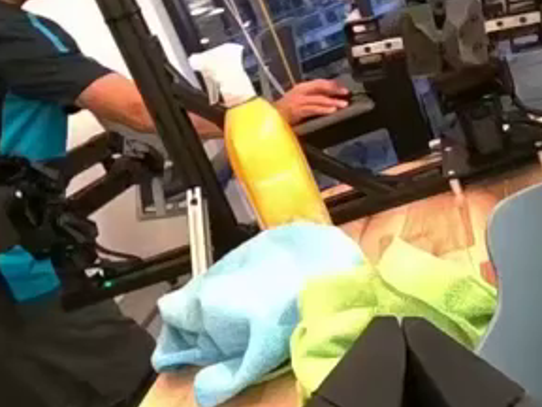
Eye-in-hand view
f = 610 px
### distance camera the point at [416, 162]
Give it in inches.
34.4 inches

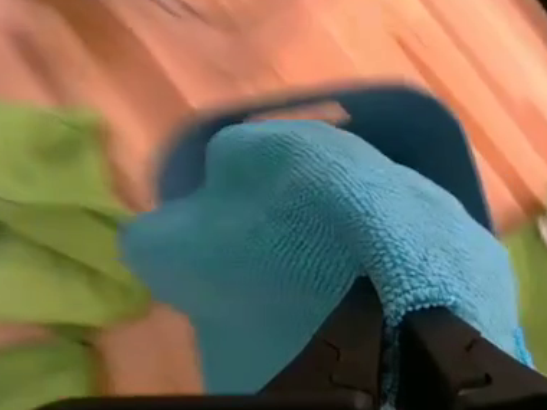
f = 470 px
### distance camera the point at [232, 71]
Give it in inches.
15.9 inches

